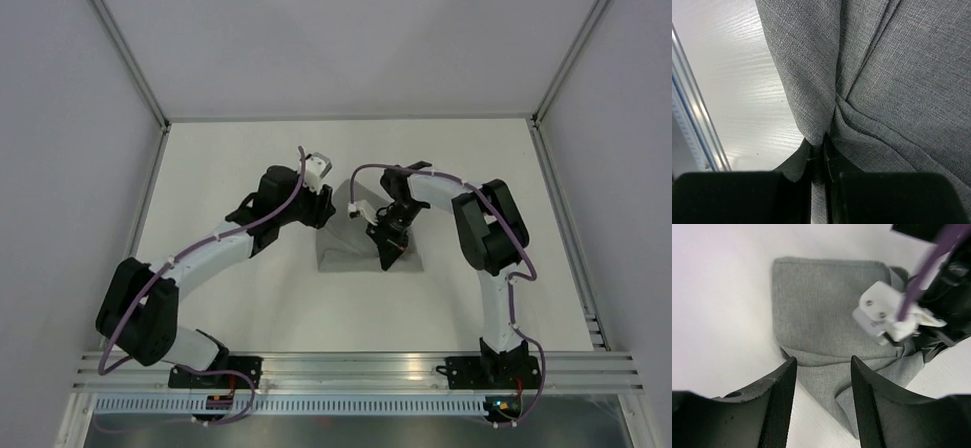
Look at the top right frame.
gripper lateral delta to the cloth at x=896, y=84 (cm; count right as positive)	5
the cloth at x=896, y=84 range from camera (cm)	10
